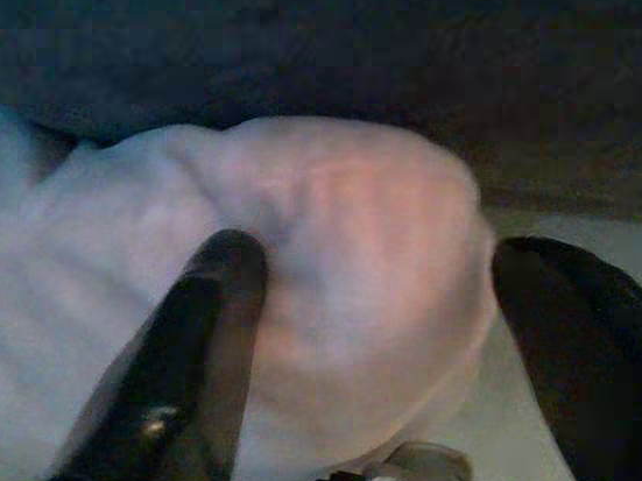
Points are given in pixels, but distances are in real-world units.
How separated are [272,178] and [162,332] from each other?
4.5 cm

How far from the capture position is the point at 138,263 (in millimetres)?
114

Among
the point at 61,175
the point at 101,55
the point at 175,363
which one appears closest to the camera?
the point at 175,363

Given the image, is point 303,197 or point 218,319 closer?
point 218,319

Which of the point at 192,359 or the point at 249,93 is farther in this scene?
the point at 249,93

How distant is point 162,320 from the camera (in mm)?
68

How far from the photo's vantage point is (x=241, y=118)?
0.108m

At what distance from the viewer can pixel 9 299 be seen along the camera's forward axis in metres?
0.127

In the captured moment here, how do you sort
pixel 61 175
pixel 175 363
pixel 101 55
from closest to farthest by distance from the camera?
pixel 175 363 → pixel 101 55 → pixel 61 175

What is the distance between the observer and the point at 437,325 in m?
0.103

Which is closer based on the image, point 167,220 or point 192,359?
point 192,359

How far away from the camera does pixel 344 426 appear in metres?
0.116

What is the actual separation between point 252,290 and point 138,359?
0.027 m

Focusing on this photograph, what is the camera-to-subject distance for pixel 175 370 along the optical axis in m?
0.061

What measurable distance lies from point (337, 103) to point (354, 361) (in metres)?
0.055

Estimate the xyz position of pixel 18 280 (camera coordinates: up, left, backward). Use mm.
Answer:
(-11, 81, -125)

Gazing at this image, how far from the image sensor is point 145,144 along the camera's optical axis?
0.116 meters

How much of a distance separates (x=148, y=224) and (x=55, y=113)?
4.0cm

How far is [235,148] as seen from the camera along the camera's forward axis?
104 mm

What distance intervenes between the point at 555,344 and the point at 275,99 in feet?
0.236

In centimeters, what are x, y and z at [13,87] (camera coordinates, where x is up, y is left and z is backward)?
(3.7, 7.5, -11.2)

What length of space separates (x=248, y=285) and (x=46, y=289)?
0.072m

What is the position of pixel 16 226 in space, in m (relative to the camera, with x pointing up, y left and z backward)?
(0.004, 0.080, -0.122)
